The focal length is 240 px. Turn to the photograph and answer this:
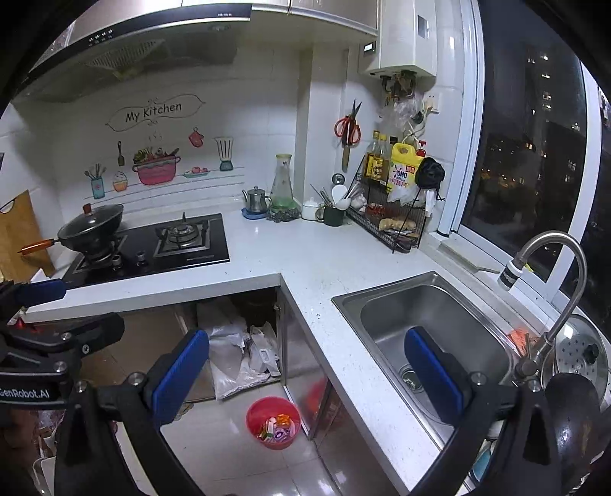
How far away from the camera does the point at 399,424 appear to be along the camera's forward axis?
0.273 m

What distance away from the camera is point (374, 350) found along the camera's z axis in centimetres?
40.1

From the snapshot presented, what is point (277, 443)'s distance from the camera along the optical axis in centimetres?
68.7

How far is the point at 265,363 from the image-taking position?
86.7cm

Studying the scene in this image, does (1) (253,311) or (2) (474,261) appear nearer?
(2) (474,261)

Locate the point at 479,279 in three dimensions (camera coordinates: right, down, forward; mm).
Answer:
(477, 48, 517)

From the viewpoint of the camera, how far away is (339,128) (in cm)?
69.6

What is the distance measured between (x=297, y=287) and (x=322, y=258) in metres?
0.143

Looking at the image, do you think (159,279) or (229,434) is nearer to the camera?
(159,279)

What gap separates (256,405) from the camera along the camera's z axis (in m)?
0.725

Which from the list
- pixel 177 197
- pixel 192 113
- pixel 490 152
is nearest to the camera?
pixel 490 152

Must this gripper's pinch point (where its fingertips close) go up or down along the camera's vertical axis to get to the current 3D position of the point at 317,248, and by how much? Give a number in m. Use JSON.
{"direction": "up", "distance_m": 0.075}

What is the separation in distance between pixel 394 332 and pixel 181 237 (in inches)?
27.02

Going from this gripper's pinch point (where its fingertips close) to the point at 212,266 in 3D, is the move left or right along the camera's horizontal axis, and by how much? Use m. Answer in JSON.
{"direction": "left", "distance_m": 0.257}

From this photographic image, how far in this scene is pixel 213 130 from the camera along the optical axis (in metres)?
0.684

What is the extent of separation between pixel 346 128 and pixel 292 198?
34.0cm

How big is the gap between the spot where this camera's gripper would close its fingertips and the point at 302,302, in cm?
37.3

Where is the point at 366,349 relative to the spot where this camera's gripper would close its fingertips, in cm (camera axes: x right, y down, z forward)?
(10.6, 12.9, 27.2)

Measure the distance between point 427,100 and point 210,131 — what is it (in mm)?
730

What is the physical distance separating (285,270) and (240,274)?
0.117 metres

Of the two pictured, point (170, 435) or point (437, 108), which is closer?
point (437, 108)

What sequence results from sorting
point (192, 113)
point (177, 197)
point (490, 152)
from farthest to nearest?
point (177, 197), point (192, 113), point (490, 152)

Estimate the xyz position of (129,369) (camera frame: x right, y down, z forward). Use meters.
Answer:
(-0.650, 0.388, 0.571)

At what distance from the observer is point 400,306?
54.6 centimetres

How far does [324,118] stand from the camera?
2.203ft

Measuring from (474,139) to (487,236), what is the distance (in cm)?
29.1

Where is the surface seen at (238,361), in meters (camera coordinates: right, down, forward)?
(-0.294, 0.411, 0.852)
